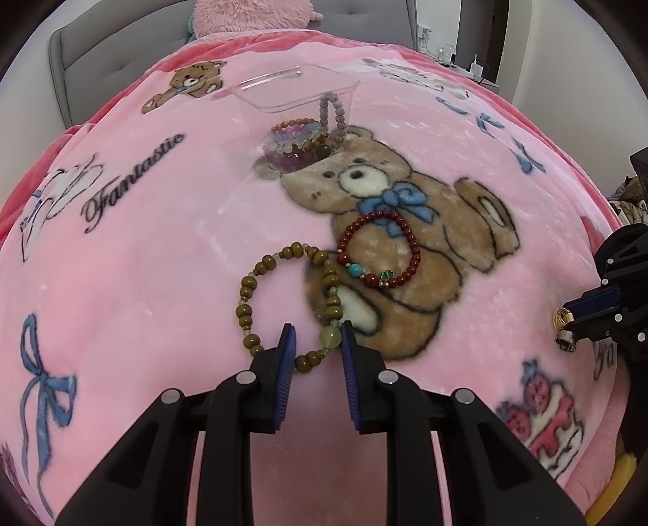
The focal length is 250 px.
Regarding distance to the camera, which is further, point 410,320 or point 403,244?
point 403,244

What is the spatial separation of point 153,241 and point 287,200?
11.2cm

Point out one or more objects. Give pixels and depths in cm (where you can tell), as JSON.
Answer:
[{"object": "grey headboard", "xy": [93, 53]}, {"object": "brown wooden bead bracelet", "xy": [248, 291]}, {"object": "clear plastic box", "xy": [297, 87]}, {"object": "pink plush toy", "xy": [251, 14]}, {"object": "dark red bead bracelet", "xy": [412, 259]}, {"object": "pink blanket", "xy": [141, 263], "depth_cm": 15.3}]

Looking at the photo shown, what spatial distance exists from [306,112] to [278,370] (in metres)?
0.192

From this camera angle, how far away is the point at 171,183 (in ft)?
0.654

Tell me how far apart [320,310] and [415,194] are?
0.120 meters

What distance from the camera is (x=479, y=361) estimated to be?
0.116m

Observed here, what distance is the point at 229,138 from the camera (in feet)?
0.777

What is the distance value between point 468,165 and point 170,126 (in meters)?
0.382

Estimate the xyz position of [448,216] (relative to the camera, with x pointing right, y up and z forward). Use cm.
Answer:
(9.8, 4.3, 17.0)

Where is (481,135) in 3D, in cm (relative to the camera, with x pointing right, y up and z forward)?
(21.6, 18.4, 24.5)

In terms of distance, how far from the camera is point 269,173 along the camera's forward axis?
20.3 cm

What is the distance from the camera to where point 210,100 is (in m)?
0.307

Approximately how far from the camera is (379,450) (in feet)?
0.311

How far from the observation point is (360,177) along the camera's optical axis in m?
0.193

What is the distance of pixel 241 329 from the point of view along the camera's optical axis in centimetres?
12.8

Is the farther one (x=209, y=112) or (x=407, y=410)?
(x=209, y=112)

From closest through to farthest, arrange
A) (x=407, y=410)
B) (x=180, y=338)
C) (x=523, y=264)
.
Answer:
1. (x=407, y=410)
2. (x=180, y=338)
3. (x=523, y=264)
